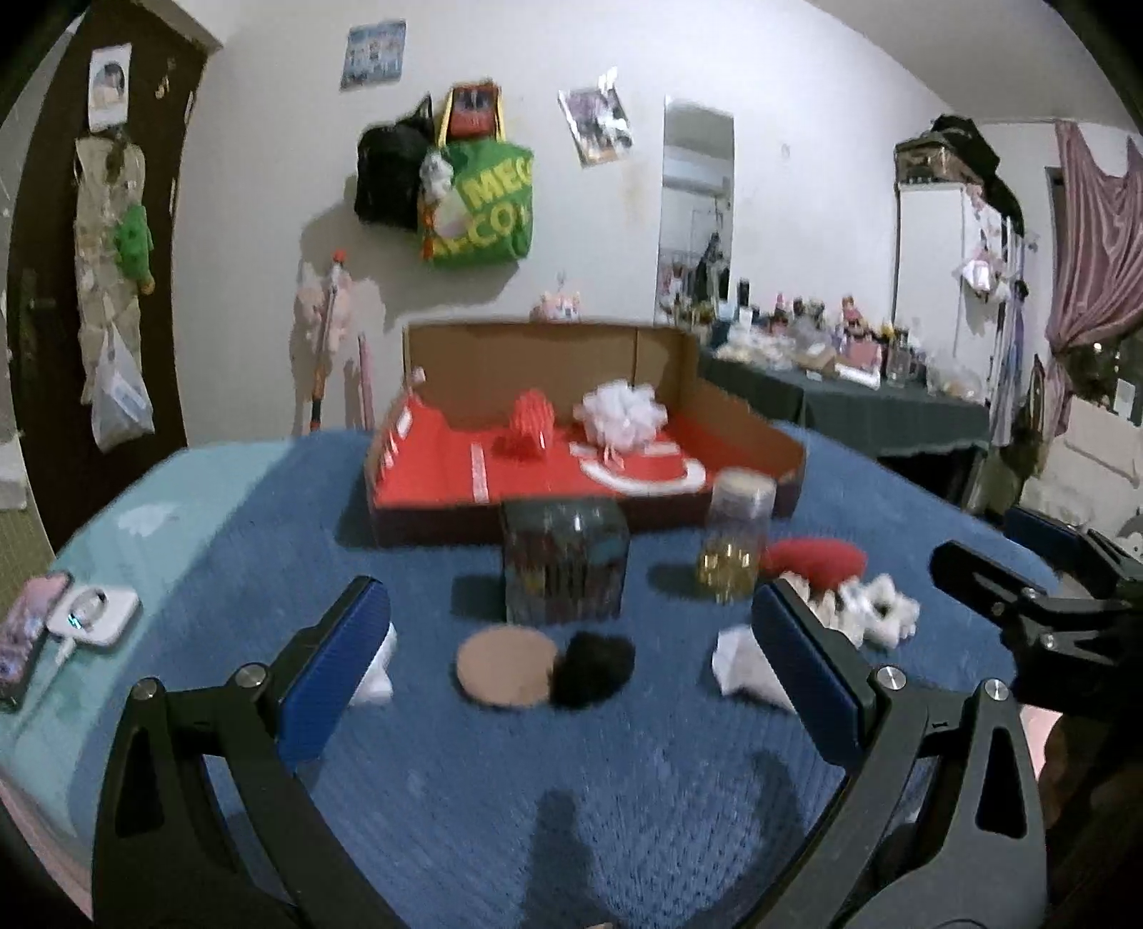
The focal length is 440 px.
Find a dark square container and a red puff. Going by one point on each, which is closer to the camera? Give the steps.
Dark square container: at (565, 565), depth: about 22.7 cm
Red puff: at (533, 421), depth: about 44.8 cm
Depths: 22.7 < 44.8
Closer to the camera: dark square container
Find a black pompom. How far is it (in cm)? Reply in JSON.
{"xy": [594, 669], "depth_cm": 18.0}
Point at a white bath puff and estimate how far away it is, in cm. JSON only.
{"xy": [624, 413], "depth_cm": 49.0}
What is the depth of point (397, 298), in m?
1.234
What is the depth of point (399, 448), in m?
0.388
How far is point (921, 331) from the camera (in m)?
1.473
